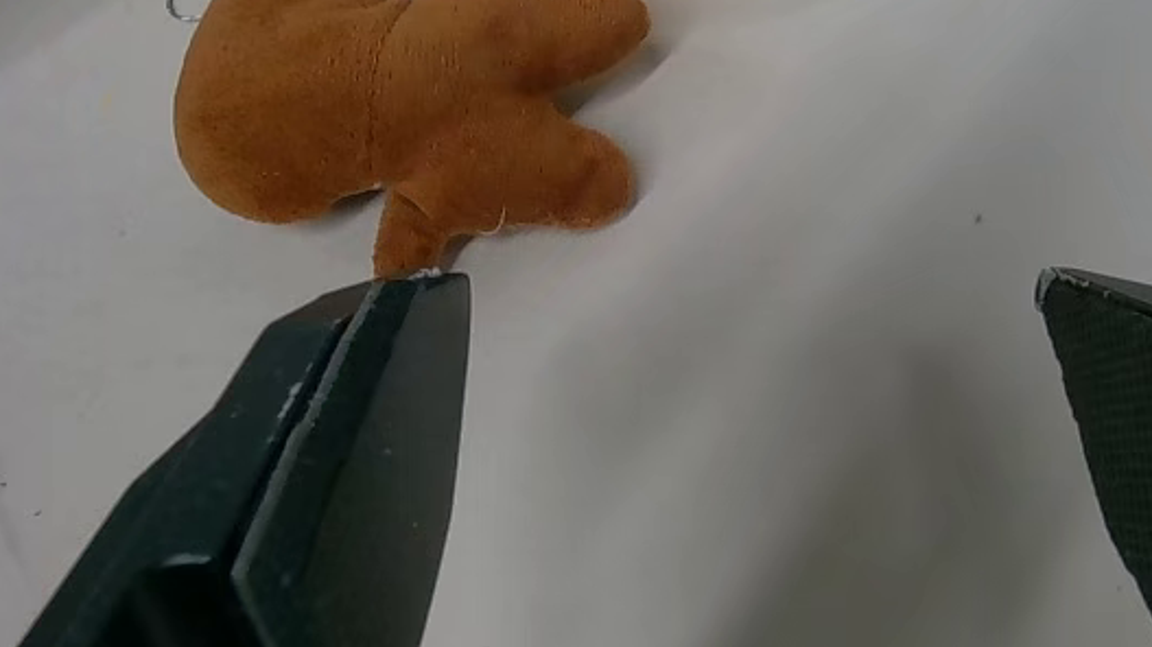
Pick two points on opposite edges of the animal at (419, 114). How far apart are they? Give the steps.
Actual size ≈ 9.4 cm
Edges: (178, 88), (604, 134)
Size in pixels = √((604 − 178)² + (134 − 88)²) = 428 px
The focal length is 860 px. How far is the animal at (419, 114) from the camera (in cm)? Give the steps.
Distance = focal length × actual size / size in pixels = 860 × 9.4 / 428 = 18.9 cm
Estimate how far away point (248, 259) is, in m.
0.200
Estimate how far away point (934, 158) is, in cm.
19.9
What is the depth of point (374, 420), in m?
0.068
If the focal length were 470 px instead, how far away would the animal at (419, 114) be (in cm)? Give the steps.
Distance = focal length × actual size / size in pixels = 470 × 9.4 / 428 = 10.3 cm
